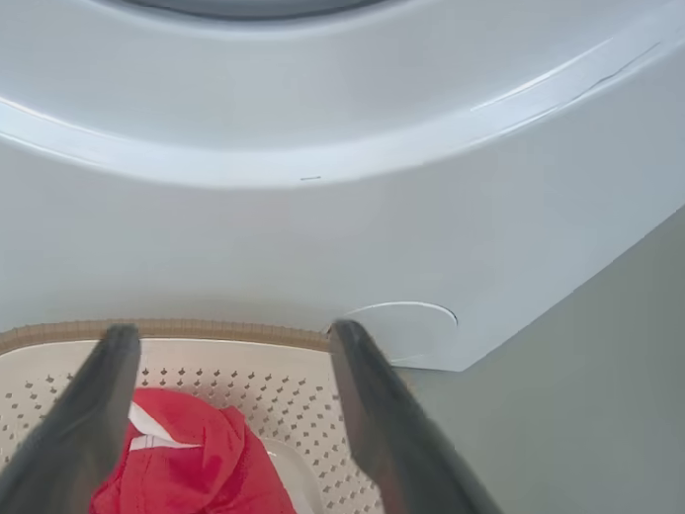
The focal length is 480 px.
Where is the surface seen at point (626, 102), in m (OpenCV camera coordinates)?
(0.135, -0.074, 0.269)

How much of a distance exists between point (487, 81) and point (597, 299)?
20.38 inches

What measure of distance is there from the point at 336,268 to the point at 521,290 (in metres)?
0.146

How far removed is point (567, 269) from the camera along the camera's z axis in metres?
0.382

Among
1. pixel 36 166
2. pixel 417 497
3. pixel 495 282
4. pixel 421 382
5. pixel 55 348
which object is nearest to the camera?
pixel 417 497

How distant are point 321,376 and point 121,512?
164 mm

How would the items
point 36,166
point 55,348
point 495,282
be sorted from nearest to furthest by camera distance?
point 36,166 < point 55,348 < point 495,282

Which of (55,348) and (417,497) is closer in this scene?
(417,497)

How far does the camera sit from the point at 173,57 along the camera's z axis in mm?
227

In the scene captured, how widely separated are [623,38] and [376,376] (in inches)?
9.04

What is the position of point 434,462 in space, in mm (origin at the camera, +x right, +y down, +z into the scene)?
(13, 30, 71)

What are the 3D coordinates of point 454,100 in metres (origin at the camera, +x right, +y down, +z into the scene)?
(0.055, -0.079, 0.267)

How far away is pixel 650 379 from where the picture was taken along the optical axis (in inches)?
24.85

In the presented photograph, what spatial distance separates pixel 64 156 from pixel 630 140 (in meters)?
0.298

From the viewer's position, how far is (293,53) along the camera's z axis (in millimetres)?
238

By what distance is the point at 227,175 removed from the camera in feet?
0.882

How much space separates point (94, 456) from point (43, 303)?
1.043 feet

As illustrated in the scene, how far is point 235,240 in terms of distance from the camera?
1.000ft

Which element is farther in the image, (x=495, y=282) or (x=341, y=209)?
(x=495, y=282)

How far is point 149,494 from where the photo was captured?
28.7 cm

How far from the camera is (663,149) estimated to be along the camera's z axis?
0.298 m

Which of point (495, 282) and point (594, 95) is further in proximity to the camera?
point (495, 282)

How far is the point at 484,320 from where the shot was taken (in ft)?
1.400
